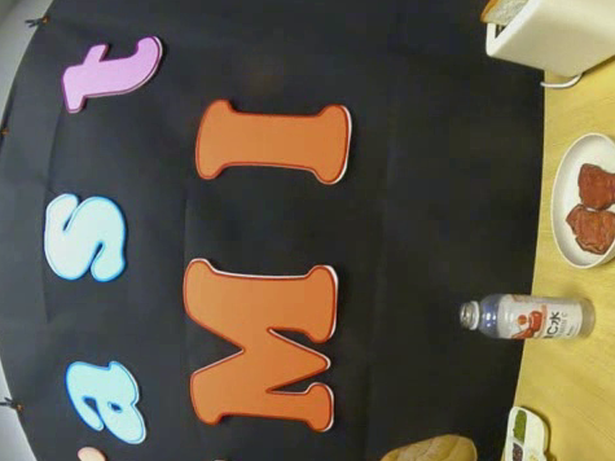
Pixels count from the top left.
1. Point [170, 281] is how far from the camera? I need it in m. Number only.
0.771
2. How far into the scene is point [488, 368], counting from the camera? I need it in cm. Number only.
70.7
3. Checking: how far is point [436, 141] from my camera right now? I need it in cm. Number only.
70.3
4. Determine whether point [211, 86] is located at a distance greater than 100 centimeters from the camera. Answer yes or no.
No
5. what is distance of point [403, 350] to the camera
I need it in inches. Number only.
28.5
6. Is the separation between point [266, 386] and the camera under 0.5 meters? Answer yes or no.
No
